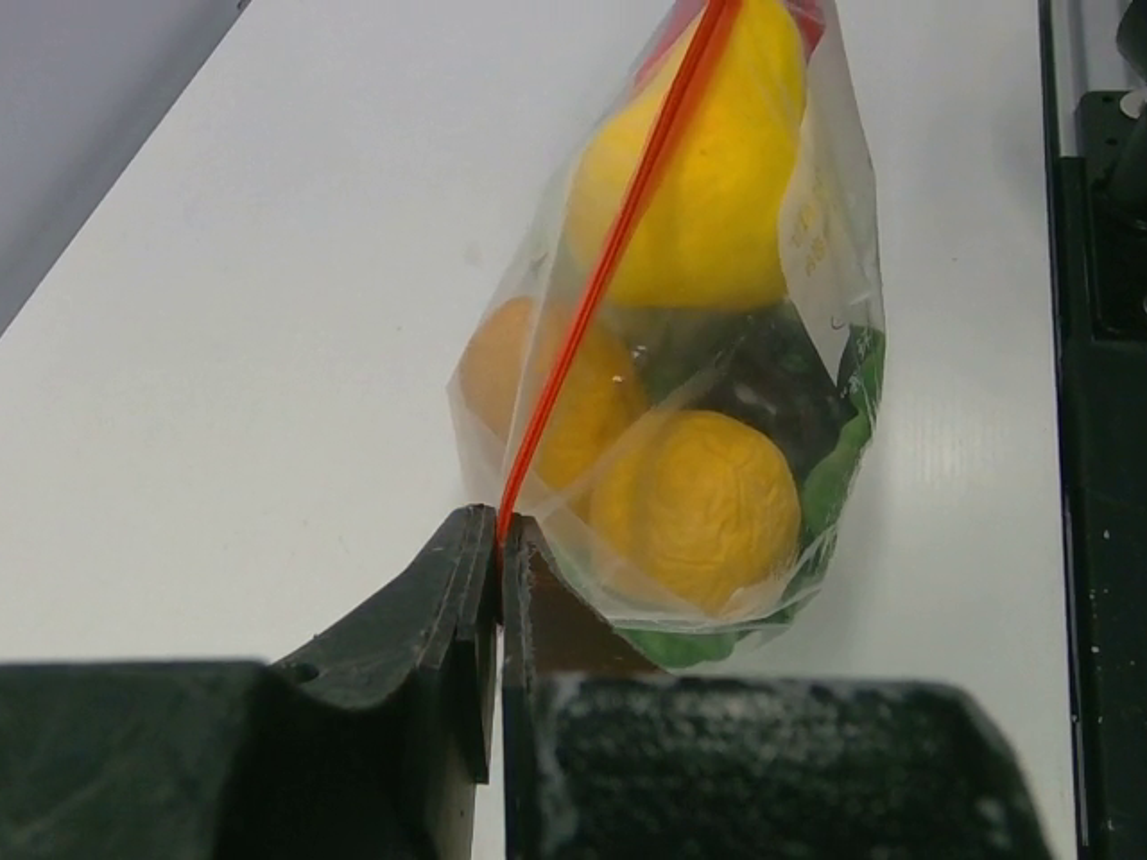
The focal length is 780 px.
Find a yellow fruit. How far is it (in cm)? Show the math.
Position in the image: (696, 502)
Opposite edges: (619, 455), (794, 560)
Span in pixels = √((794 - 619)² + (560 - 455)²) = 204 px
Real span ≈ 6.0 cm
Distance from the camera = focal length × real span / span in pixels = 780 × 6.0 / 204 = 22.9 cm
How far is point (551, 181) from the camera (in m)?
0.528
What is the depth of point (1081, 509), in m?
0.371
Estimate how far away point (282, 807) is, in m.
0.036
